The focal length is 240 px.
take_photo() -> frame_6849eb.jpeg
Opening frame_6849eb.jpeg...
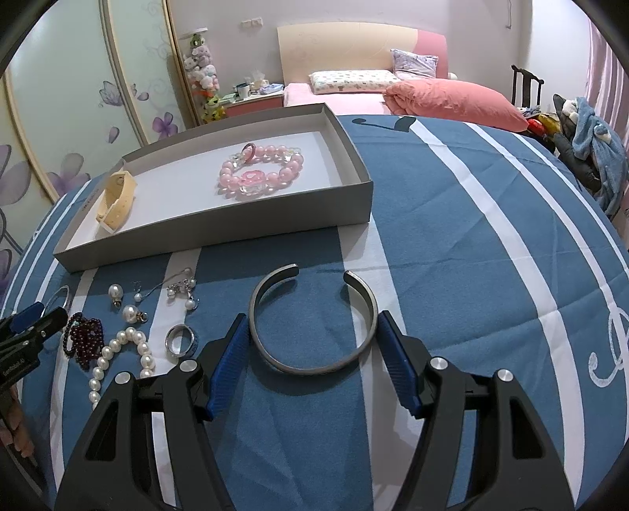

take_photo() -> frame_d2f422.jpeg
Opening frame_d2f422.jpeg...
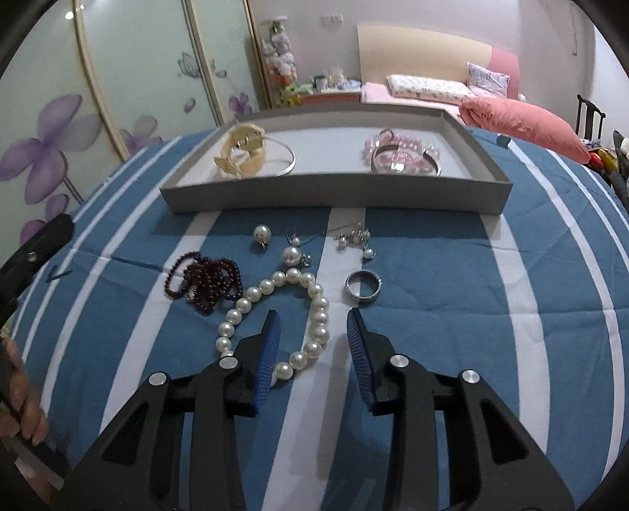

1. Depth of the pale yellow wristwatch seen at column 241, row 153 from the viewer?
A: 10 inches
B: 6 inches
A
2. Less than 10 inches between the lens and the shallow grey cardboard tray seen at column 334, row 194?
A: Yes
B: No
A
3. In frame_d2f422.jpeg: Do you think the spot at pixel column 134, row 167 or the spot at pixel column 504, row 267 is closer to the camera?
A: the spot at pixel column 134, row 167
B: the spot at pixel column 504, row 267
B
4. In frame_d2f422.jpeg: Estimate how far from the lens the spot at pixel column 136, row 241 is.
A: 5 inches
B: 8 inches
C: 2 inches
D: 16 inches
B
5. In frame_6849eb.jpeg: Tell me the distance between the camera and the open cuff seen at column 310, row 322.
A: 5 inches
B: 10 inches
A
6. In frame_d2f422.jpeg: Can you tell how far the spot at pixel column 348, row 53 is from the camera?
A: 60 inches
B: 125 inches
A
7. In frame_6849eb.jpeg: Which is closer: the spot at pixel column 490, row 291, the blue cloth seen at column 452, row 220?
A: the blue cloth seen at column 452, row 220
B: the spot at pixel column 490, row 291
B
